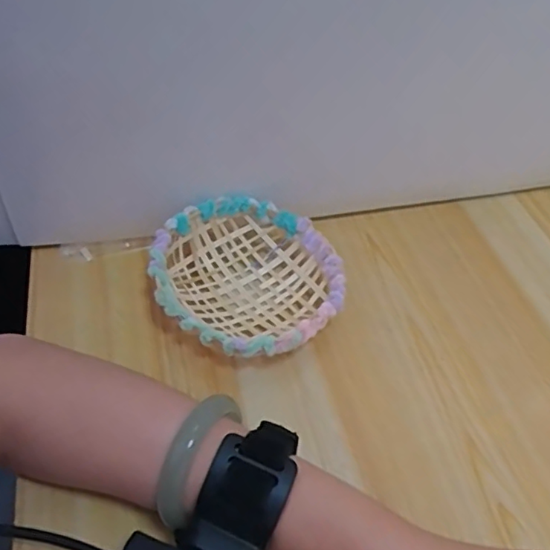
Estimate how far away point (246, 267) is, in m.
0.35
